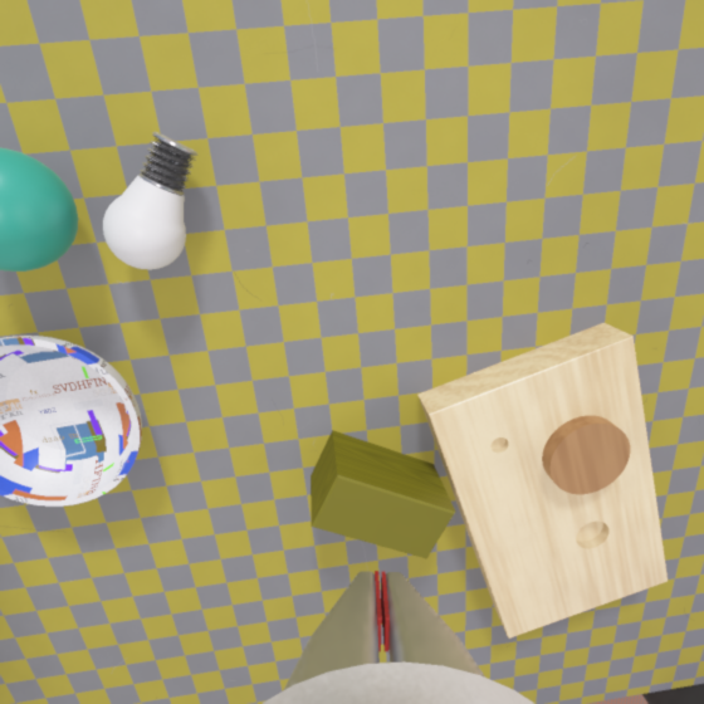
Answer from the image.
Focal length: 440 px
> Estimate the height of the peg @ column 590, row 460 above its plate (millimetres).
8 mm
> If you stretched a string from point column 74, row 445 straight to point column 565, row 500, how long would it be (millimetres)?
250 mm
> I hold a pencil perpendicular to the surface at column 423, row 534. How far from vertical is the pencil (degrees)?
0 deg
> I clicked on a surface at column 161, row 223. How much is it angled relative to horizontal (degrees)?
42 deg
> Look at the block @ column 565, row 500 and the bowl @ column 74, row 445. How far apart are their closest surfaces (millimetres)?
129 mm
